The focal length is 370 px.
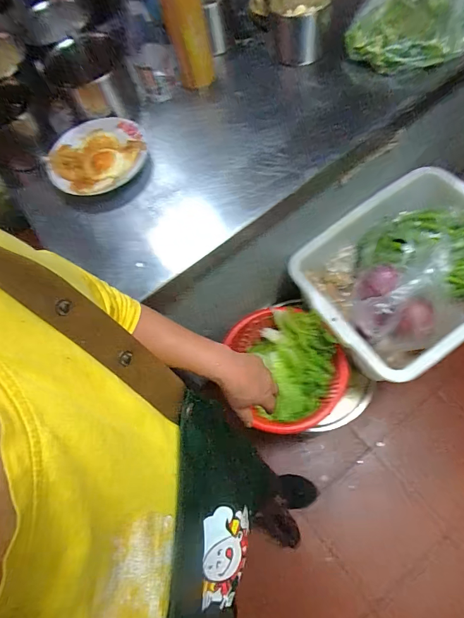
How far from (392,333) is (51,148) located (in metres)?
0.838

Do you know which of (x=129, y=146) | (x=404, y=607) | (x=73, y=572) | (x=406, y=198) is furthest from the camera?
(x=404, y=607)

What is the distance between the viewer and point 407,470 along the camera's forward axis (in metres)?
1.245

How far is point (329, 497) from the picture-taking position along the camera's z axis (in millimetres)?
1232

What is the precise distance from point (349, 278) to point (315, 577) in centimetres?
93.3

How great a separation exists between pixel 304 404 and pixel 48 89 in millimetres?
903

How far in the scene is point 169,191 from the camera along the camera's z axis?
2.406ft

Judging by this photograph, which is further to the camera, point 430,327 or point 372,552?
point 372,552

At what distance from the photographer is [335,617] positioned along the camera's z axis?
1.110m

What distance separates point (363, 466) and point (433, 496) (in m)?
0.237

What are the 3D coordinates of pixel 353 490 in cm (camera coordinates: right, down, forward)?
(40.9, 61.4, 123.8)

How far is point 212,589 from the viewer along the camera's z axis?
1.122ft

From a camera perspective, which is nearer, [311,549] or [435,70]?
[435,70]

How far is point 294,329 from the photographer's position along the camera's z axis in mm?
942

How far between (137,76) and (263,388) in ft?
2.345

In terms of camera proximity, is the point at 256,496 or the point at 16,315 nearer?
the point at 16,315

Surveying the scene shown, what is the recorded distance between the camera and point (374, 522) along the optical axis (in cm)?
120.6

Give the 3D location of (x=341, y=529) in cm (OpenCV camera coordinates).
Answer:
(35.9, 72.7, 120.6)

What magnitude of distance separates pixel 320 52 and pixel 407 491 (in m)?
1.307

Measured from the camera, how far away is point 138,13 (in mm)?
668

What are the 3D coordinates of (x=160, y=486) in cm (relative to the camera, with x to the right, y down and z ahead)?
(-5.0, 12.3, 25.4)

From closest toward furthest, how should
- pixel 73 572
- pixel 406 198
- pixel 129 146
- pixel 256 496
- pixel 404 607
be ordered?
pixel 73 572 < pixel 129 146 < pixel 256 496 < pixel 406 198 < pixel 404 607

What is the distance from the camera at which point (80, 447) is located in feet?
0.688
